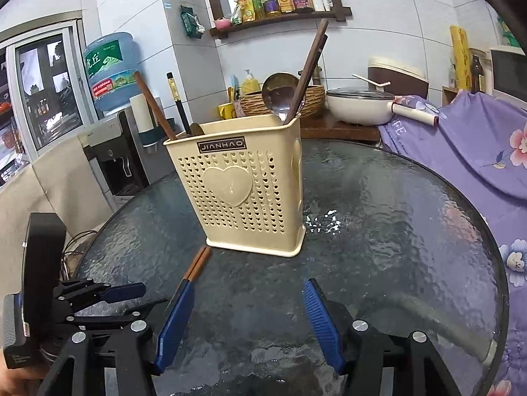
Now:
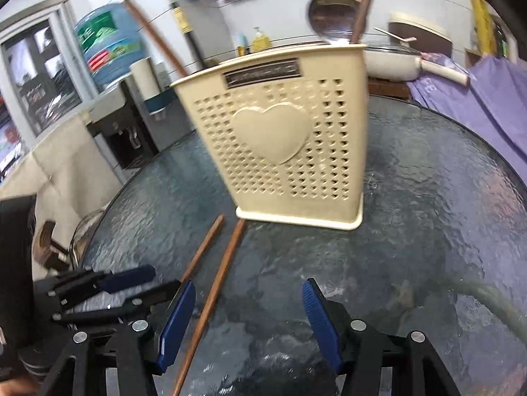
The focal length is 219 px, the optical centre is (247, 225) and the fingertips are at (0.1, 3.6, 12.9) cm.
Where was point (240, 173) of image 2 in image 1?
[208, 211]
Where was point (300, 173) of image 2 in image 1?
[249, 213]
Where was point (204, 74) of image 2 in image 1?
[184, 141]
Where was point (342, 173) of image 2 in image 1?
[277, 214]
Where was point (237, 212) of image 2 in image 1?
[207, 241]
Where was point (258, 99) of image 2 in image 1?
[219, 162]
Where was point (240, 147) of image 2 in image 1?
[208, 193]
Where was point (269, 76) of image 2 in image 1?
[226, 147]
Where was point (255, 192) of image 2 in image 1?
[219, 226]
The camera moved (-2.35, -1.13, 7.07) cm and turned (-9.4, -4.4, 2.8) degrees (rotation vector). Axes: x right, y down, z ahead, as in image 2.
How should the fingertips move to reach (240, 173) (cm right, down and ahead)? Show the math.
Match in image 1: (208, 211)
Lens distortion: small
Without the rotation = (208, 211) rotated by (9.4, 4.4, -2.8) degrees = (223, 176)
Shift in x = 223 - 240 = -17 px
Pixels from centre = 223 - 247 = -24 px
Depth = (focal length × move right - pixels from centre × move ahead) / shift = (219 × (-2.35) - (-24) × 7.07) / (-17) = (-514.65 - (-169.68)) / (-17) = -344.97 / (-17) = 20.3 cm
Right of the camera = (x - centre x) × depth / focal length = (240 - 247) × 20.3 / 219 = -0.6 cm
Down from the camera = (y - centre y) × depth / focal length = (173 - 225) × 20.3 / 219 = -4.8 cm
From the fingertips = (right, down, depth) - fingertips = (-0.6, -4.8, 20.3) - (0.1, 3.6, 12.9) = (-0.7, -8.4, 7.4) cm
Between the fingers? no
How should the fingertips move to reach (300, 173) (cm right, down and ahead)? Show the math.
Match in image 1: (249, 213)
Lens distortion: too large to triangulate
Depth ≈ 17.0 cm
Right of the camera ≈ 4.3 cm
Down from the camera ≈ -4.2 cm
From the fingertips = (right, down, depth) - fingertips = (4.3, -4.2, 17.0) - (0.1, 3.6, 12.9) = (4.2, -7.8, 4.1) cm
Between the fingers? no
